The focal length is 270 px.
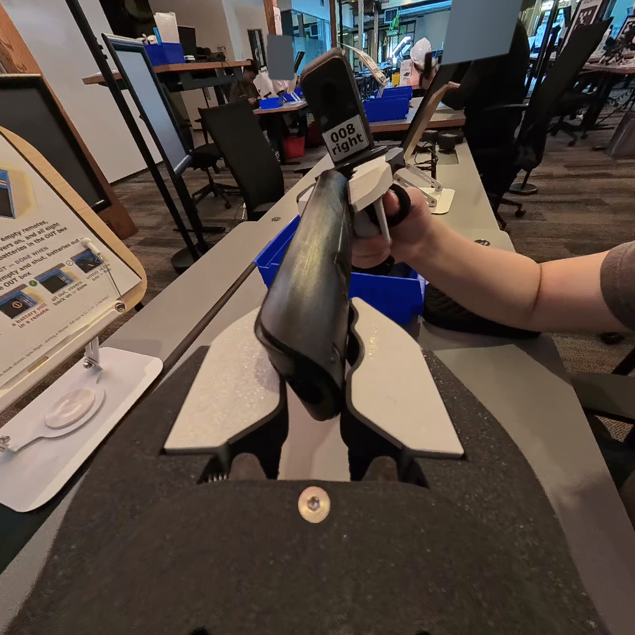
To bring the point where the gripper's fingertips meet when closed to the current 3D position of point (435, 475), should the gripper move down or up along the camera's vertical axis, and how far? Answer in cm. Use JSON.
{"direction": "down", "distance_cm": 4.2}

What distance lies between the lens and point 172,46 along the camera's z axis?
1.72 m

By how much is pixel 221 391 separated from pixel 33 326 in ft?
1.13

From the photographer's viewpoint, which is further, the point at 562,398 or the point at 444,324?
the point at 444,324

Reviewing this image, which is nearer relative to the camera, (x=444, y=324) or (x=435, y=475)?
(x=435, y=475)

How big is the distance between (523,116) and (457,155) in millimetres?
723

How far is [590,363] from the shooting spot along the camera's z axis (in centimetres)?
116.3

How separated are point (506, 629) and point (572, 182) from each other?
12.320 feet

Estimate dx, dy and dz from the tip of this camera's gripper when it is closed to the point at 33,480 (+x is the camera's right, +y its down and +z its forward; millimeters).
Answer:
(-347, 208, 182)

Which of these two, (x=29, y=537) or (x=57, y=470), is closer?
(x=29, y=537)

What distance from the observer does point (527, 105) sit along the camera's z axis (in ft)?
4.78

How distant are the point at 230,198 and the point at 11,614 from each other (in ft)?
11.58

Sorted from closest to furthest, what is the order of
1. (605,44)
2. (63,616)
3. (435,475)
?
(63,616), (435,475), (605,44)

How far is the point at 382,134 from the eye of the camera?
1.69 meters

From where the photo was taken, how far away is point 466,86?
58.62 inches

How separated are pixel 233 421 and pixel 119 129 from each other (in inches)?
237.47

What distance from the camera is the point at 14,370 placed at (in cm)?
26.6

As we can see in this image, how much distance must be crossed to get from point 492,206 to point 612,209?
1.22 meters

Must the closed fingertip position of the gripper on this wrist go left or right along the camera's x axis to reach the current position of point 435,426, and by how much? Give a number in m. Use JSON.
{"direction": "right", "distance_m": 0.031}

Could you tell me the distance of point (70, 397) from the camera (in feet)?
1.32

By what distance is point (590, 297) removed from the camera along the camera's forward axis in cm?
30.9

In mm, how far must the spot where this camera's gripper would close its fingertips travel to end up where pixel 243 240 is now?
698

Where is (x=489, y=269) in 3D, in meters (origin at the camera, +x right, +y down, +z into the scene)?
(0.221, -0.062, 0.342)

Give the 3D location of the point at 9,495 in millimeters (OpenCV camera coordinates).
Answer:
(-365, 211, 316)

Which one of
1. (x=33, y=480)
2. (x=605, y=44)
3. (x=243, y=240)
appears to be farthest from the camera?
(x=605, y=44)

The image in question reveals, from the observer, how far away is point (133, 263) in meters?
0.38

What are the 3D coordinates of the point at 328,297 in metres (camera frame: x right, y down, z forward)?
(0.004, -0.007, 0.091)
